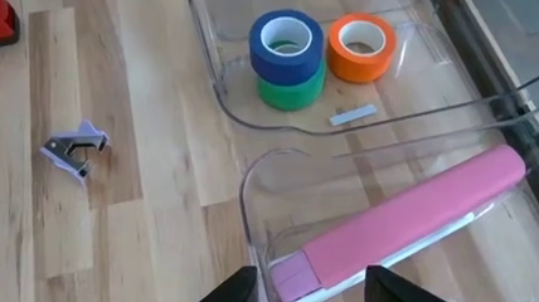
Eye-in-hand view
- In image pixels, stepping by dx = x of the green roll at (283, 97) minus x of the pink stapler moves you which way, right or left?
= left
- With columns numbered from the right edge, is the column shift that would bring the pink stapler to the centre negative or positive?
= positive
- Is it true that the pink stapler is closer to the camera than the orange tape roll at (359, 30)?
= yes
- Imagine wiping the image blank with a sideways stroke beginning at the right border. Does the orange tape roll at (359, 30) vanish ahead of the centre point?
= yes
- If the gripper traveled in a straight line from the camera to each object, which trip would be shorter, the orange tape roll at (359, 30) or the pink stapler?
= the pink stapler
